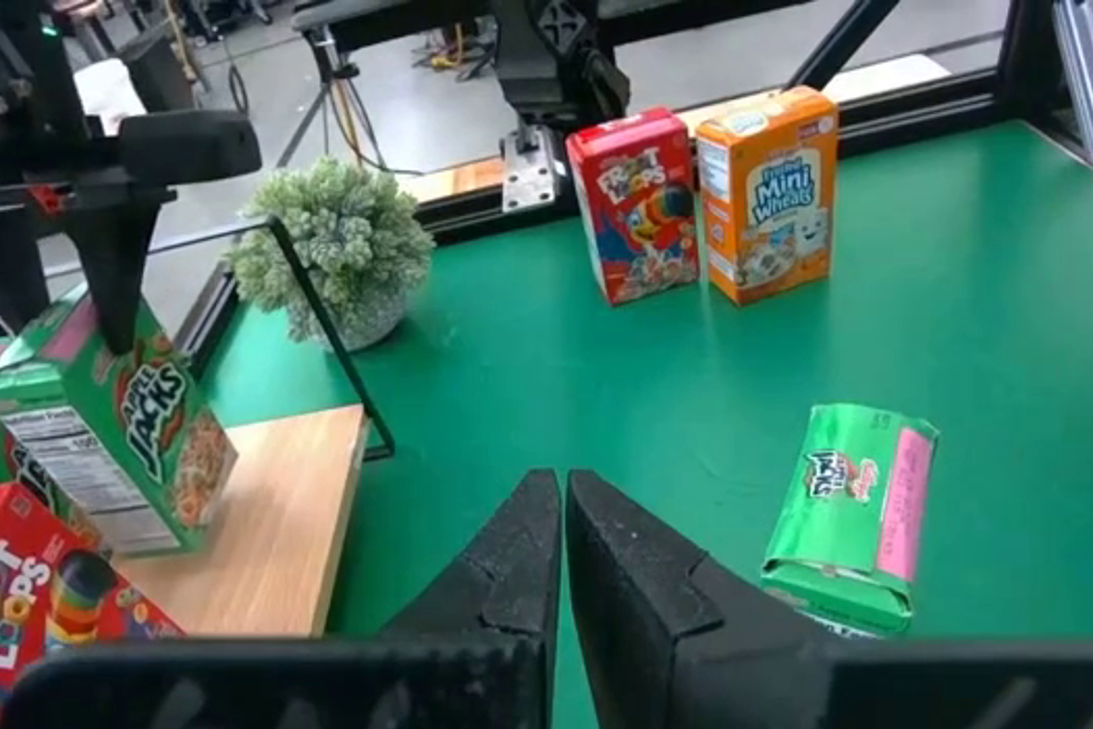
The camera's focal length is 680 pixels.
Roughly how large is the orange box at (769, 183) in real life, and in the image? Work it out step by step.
Physical size ≈ 12.8 cm
Endpoints: (764, 94), (777, 291)
Apparent size = √((777 - 764)² + (291 - 94)²) = 197 px
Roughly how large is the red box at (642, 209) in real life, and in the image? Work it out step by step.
Physical size ≈ 12.4 cm
Endpoints: (622, 120), (661, 290)
Apparent size = √((661 - 622)² + (290 - 120)²) = 174 px
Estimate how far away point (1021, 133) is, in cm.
53.4
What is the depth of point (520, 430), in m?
0.436
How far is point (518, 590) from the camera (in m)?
0.066
